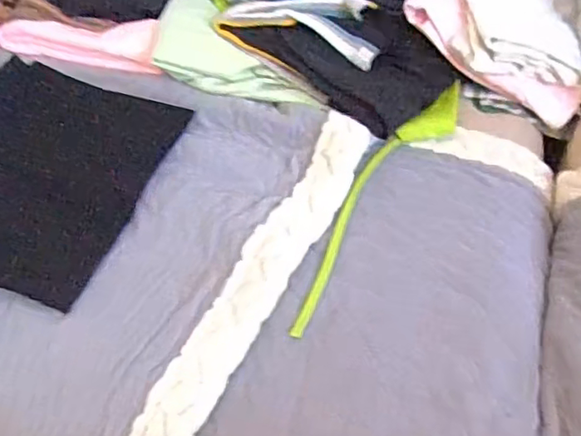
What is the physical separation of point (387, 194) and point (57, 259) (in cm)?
29.9

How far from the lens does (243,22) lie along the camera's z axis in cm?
62.2

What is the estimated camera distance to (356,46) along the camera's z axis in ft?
1.987

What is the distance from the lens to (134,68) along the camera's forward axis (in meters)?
0.667

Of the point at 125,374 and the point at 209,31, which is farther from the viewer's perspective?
the point at 209,31

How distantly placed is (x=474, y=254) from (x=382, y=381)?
0.454ft

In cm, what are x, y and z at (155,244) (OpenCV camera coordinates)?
(-11.8, 2.3, 51.1)

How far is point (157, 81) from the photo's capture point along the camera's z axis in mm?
641

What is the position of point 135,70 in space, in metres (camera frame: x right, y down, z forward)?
(-0.178, -0.169, 0.663)

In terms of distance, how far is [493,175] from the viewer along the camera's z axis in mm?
579

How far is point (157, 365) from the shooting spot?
44.2 cm

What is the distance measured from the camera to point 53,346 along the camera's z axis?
1.493 feet

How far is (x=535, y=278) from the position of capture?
51.6 cm

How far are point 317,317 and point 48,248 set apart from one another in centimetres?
23.7

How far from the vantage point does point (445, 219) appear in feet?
1.761

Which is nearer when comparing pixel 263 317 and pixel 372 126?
pixel 263 317

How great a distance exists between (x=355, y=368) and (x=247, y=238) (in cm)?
13.5

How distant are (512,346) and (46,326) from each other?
1.172 feet

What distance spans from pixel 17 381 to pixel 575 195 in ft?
1.636

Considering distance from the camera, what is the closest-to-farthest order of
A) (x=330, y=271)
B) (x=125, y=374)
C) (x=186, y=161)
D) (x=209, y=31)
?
(x=125, y=374) < (x=330, y=271) < (x=186, y=161) < (x=209, y=31)

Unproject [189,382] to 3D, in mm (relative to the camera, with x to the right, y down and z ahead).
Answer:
(-73, 118, 433)

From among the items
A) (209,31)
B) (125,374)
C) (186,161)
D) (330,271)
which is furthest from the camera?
(209,31)

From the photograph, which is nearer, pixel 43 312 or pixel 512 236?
pixel 43 312
